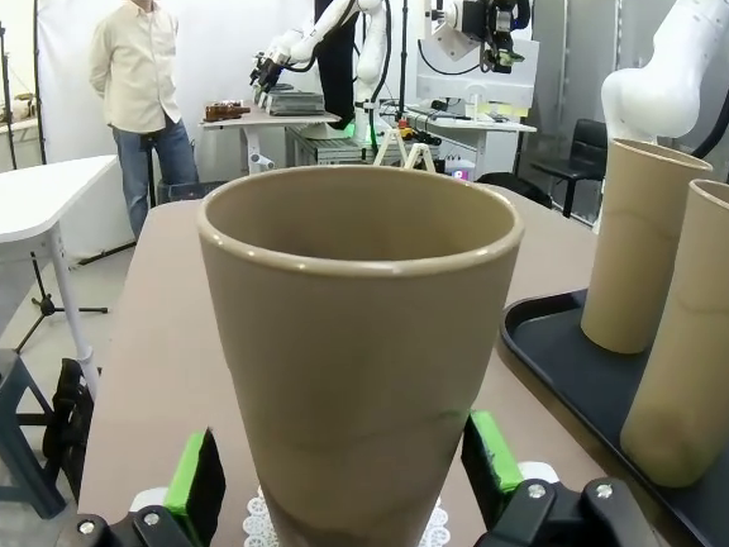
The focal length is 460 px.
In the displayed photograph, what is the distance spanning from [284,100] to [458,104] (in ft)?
2.94

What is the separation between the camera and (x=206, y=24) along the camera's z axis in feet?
7.72

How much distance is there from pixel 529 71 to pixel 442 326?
233.2 cm

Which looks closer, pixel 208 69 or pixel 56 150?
pixel 56 150

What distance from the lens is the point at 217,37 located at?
7.958 feet

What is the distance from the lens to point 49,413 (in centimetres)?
112.2

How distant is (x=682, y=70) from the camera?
547 mm

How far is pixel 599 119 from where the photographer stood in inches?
125.03

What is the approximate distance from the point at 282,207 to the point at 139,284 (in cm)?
31.5

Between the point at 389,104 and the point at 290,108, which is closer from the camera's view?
the point at 290,108

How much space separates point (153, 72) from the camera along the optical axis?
5.936 feet

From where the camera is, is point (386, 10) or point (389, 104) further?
point (389, 104)

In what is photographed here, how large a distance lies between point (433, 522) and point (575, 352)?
190 millimetres

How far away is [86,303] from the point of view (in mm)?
2015

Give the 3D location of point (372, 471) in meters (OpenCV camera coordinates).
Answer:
(0.002, 0.050, 0.109)

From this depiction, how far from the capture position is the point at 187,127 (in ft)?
8.27

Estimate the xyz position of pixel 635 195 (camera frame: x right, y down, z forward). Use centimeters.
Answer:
(18.7, -5.3, 27.4)

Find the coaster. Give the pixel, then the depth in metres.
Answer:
(260, 532), 0.186 metres
